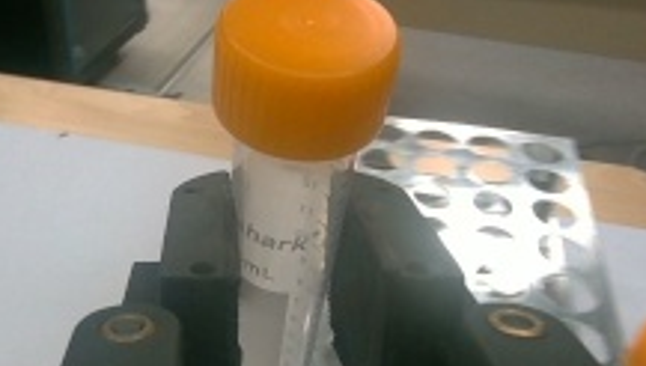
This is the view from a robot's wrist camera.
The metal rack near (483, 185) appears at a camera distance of 0.285 meters.
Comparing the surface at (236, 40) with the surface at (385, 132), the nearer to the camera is the surface at (236, 40).
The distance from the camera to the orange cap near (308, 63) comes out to 0.062 meters.
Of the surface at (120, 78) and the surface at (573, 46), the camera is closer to the surface at (573, 46).
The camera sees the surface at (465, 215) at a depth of 0.266 meters.
